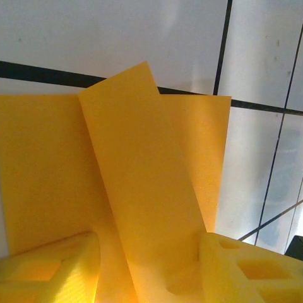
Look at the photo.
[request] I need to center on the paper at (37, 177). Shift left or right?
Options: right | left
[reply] left
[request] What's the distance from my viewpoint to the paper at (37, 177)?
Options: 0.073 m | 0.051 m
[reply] 0.073 m
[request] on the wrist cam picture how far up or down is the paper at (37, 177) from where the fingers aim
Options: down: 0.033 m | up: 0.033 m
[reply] up: 0.033 m
